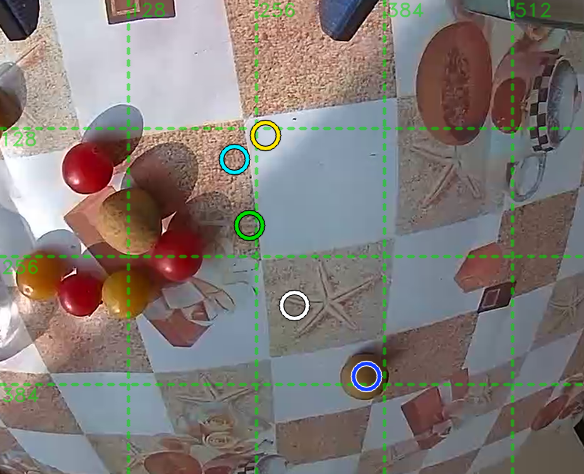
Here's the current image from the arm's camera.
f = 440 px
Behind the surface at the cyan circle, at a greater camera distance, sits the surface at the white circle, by 5 centimeters.
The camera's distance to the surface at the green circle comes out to 19 centimeters.
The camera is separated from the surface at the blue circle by 23 centimeters.
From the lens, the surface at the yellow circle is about 17 centimeters away.
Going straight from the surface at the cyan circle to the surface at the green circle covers 3 centimeters.
